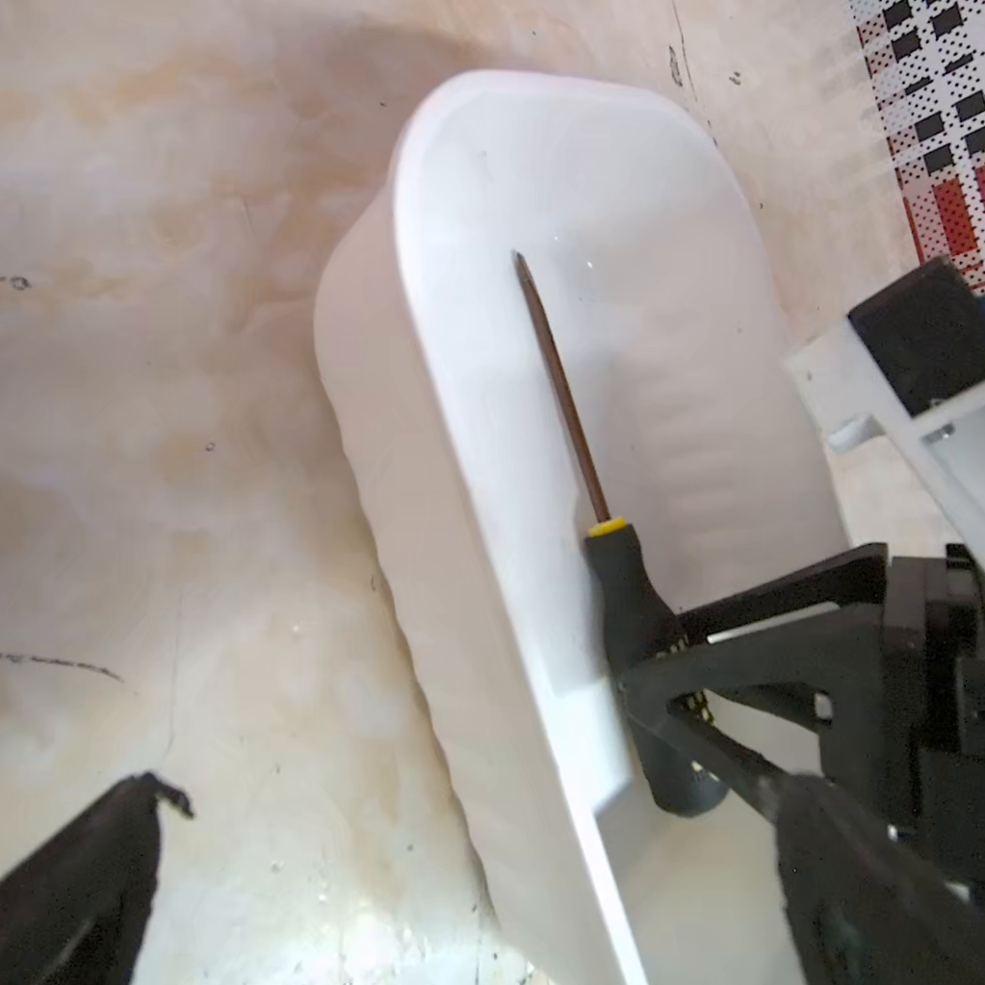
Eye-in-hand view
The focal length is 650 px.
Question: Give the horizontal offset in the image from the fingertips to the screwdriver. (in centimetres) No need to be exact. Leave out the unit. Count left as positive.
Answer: -6

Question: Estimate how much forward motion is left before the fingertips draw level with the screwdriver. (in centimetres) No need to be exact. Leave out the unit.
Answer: 11

